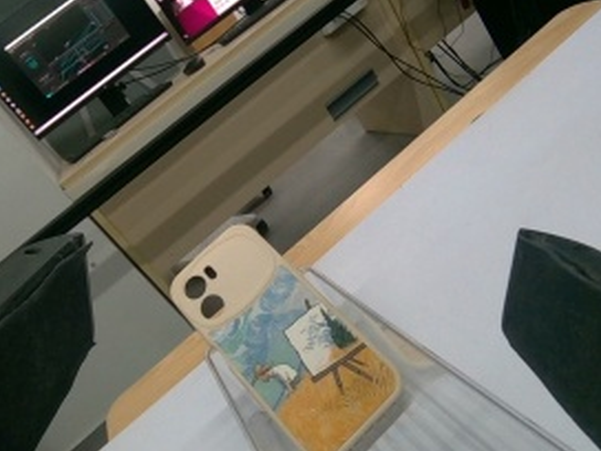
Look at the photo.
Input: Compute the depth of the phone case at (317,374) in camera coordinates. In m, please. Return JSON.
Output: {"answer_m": 0.309}
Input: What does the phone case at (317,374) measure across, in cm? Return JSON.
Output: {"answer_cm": 7.9}
